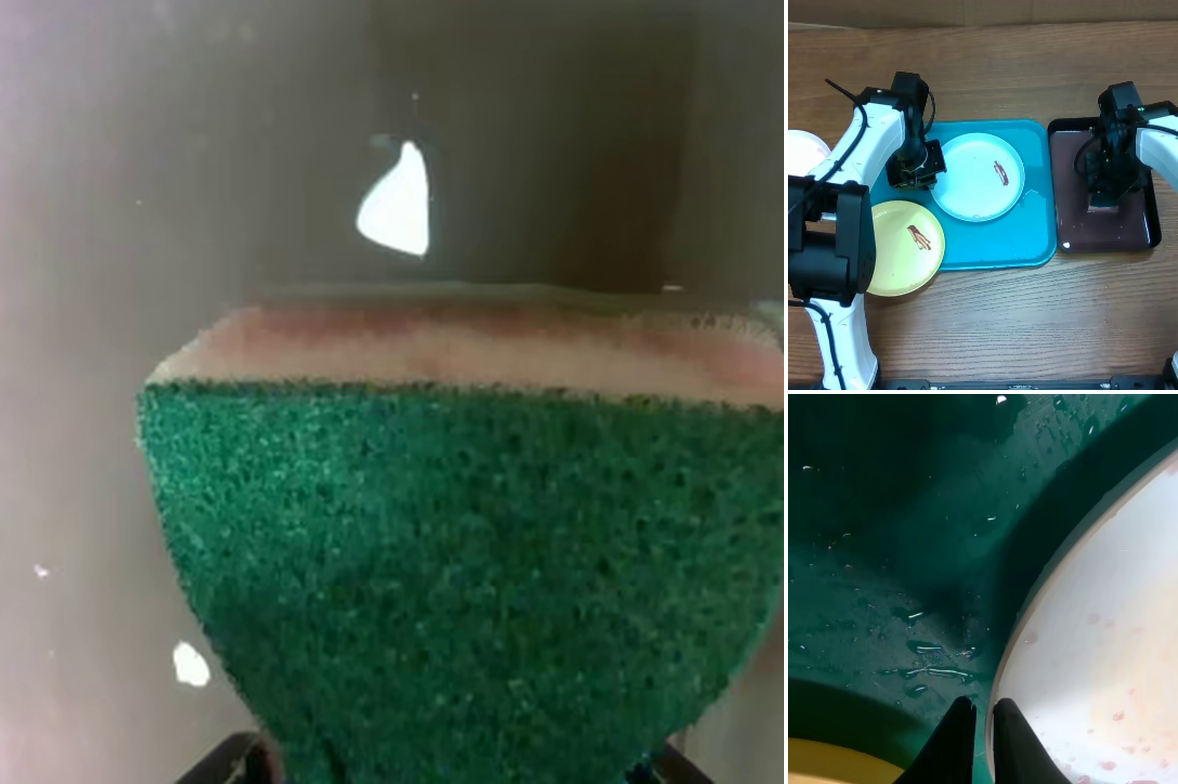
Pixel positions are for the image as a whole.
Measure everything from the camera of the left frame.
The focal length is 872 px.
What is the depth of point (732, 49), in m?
0.077
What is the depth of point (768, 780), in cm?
10.8
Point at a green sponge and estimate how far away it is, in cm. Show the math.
Location: (480, 552)
Opposite edges: (196, 619), (768, 619)
Span in pixels = 768 - 196 = 572 px
Physical span ≈ 5.1 cm
Depth = focal length * physical span / span in pixels = 872 * 5.1 / 572 = 7.8 cm
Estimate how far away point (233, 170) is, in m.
0.085
